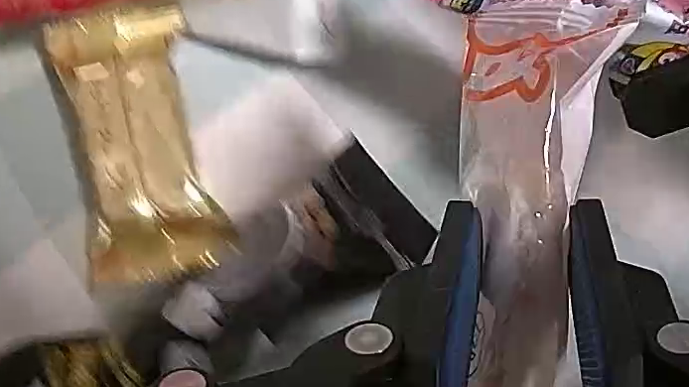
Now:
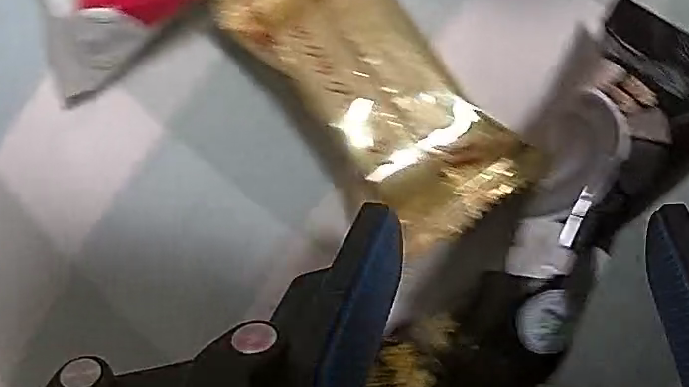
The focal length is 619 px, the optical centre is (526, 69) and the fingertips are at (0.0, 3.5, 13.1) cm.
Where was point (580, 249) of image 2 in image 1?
[229, 328]
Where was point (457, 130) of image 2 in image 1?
[184, 201]
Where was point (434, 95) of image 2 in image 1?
[174, 167]
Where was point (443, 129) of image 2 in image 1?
[173, 196]
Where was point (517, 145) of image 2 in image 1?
[227, 229]
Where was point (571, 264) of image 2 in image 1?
[219, 335]
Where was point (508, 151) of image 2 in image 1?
[218, 231]
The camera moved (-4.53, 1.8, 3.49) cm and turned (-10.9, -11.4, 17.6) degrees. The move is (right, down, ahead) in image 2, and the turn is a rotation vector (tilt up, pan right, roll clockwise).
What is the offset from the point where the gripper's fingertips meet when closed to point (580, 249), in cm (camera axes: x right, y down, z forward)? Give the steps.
Match in image 1: (229, 328)
Lens distortion: too large to triangulate
Depth ≈ 14.0 cm
Right of the camera ≈ 1.3 cm
Down from the camera ≈ 4.2 cm
Offset = (right, down, depth) − fingertips = (1.3, 4.2, 14.0) − (0.0, 3.5, 13.1) = (1.3, 0.7, 0.9) cm
Is that point where the fingertips would close? maybe
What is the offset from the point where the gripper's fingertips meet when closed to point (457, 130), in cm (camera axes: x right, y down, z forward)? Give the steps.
Match in image 1: (184, 201)
Lens distortion: too large to triangulate
Depth ≈ 16.9 cm
Right of the camera = (x − centre x) × depth / focal length = (457 − 526) × 16.9 / 619 = -1.9 cm
Down from the camera = (y − centre y) × depth / focal length = (130 − 69) × 16.9 / 619 = 1.7 cm
Offset = (right, down, depth) − fingertips = (-1.9, 1.7, 16.9) − (0.0, 3.5, 13.1) = (-1.9, -1.8, 3.8) cm
Is that point where the fingertips would close? no
